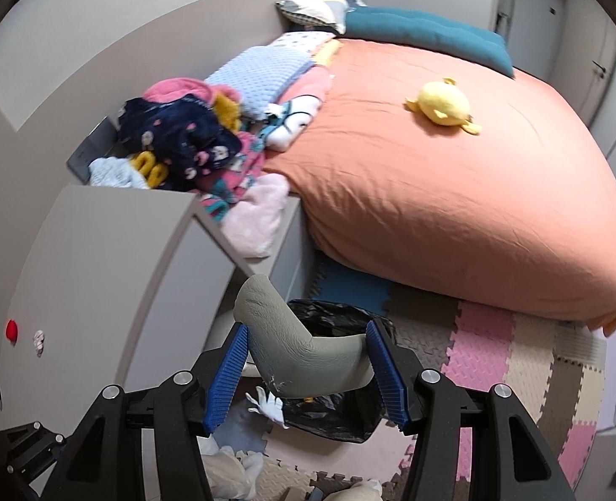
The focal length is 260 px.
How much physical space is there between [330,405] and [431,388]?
86.0cm

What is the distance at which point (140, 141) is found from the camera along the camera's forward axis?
1.555ft

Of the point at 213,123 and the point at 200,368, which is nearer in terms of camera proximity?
the point at 200,368

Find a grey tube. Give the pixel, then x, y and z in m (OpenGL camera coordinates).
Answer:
(294, 346), at (-0.006, -0.040, -0.105)

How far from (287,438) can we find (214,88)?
3.594 ft

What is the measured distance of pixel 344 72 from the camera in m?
0.93

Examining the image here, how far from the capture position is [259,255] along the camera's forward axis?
597 millimetres

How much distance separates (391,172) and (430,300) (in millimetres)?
543

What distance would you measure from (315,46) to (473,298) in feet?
4.31

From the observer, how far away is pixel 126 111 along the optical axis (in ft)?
1.52

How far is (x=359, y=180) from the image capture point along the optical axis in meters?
0.65

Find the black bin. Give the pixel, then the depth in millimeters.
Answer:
[341,316], 738 millimeters

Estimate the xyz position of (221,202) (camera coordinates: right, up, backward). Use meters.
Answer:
(-0.202, 0.112, -0.577)

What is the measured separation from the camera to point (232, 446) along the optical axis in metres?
0.75

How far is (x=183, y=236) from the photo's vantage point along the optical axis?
0.30 meters

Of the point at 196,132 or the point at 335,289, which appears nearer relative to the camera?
the point at 196,132

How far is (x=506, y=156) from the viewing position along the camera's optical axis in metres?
0.64

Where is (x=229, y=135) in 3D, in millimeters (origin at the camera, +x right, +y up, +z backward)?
(-180, 268, -542)

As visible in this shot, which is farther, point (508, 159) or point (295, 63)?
point (295, 63)
